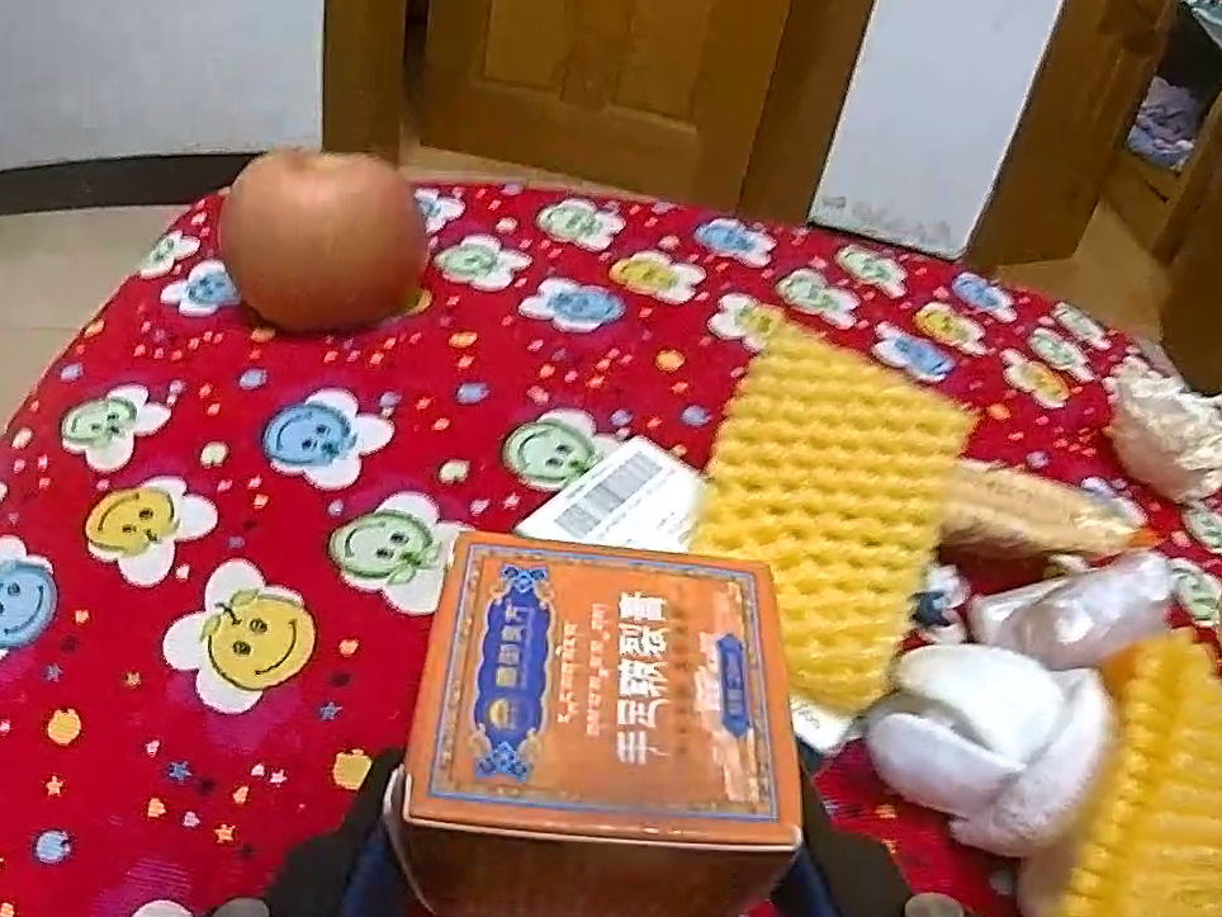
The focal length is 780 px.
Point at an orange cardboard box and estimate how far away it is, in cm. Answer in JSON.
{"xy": [604, 760], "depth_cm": 9.2}
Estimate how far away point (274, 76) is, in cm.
120.1
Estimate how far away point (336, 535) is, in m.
0.20
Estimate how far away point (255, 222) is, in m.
0.22
